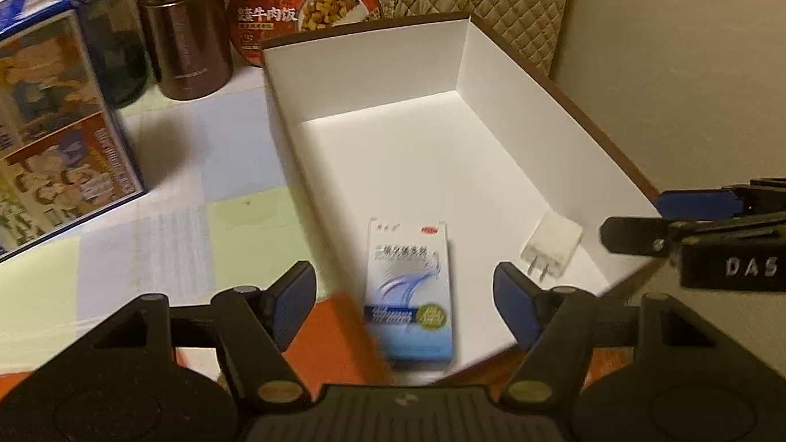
### Which way should the white plug adapter slide to get farther from the centre of the photo, right or left?
Options: left | right
right

### To approach the white plug adapter from the side facing the brown flask, do I come in from the right or left, in the camera view?
Options: left | right
left

### Could a hand that only just wraps around the brown flask manage to wrap around the white plug adapter?
Options: yes | no
yes

